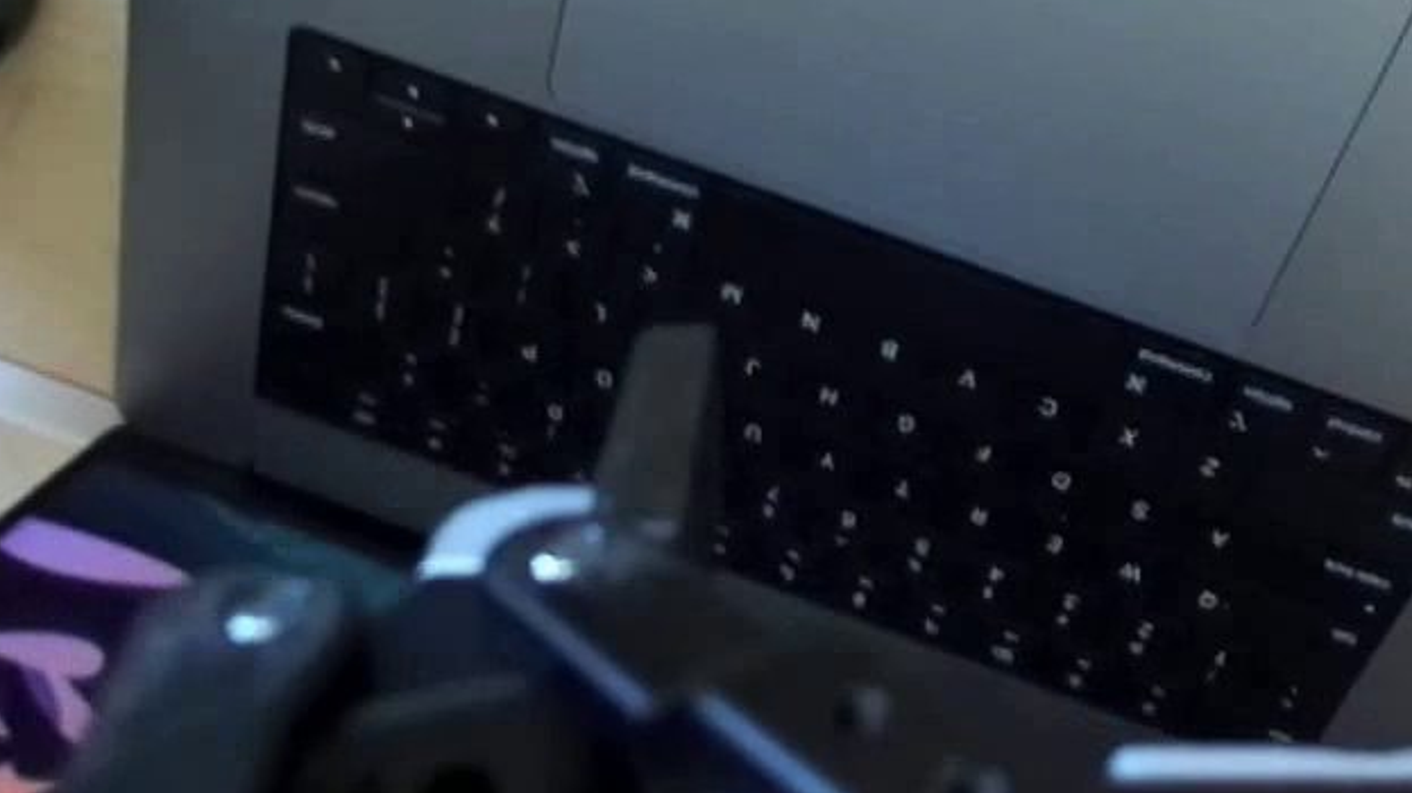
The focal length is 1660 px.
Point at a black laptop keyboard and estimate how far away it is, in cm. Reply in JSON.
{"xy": [1041, 485], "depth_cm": 38.9}
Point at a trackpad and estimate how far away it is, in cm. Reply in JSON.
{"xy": [980, 14], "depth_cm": 33.2}
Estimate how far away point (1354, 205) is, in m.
0.336
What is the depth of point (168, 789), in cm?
9.1
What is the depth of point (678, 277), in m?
0.381
